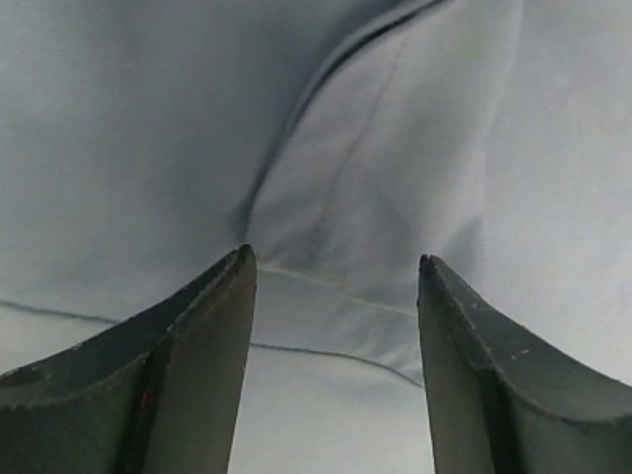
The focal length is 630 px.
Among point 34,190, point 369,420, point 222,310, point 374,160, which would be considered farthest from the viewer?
point 369,420

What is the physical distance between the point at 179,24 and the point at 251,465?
155 millimetres

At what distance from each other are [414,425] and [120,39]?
0.179 m

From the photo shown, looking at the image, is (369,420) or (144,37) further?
(369,420)

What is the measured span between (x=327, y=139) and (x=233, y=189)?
0.086ft

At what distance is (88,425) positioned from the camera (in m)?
0.065

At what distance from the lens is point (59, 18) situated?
0.396 ft

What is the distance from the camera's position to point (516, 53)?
15.8 cm

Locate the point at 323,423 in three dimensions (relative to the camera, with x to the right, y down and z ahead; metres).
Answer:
(0.003, 0.065, 0.223)

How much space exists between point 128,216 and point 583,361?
7.78 inches

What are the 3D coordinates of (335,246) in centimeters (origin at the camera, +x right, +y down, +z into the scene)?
(0.6, 0.2, 17.2)

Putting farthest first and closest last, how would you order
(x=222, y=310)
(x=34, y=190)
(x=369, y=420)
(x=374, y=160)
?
(x=369, y=420), (x=374, y=160), (x=34, y=190), (x=222, y=310)

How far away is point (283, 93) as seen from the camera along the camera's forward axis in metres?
0.144

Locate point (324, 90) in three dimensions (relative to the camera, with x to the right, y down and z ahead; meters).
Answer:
(0.002, -0.034, 0.143)

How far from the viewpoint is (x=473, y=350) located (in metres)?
0.088

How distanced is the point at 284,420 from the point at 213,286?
108 mm

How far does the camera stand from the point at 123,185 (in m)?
0.146

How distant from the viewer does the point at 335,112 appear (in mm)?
148

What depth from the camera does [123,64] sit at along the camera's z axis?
13.0cm

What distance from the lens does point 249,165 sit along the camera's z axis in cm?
15.3

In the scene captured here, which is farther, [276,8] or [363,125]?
[363,125]

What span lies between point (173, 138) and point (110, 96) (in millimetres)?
16

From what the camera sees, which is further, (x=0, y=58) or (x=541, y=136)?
(x=541, y=136)
